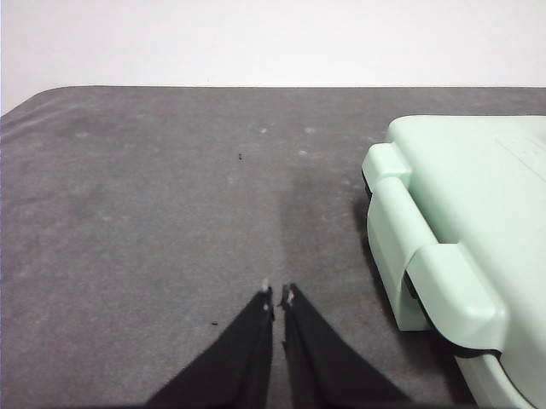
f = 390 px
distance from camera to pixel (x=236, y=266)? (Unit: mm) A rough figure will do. around 302 mm
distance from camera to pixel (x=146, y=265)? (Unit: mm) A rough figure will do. around 302 mm
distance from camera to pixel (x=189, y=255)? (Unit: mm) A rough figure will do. around 313 mm
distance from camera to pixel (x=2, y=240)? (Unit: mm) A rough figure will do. around 324 mm
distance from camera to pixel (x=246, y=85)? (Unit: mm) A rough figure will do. around 681 mm
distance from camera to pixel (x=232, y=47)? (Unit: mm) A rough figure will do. around 645 mm
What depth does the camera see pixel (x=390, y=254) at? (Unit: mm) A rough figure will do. around 243 mm
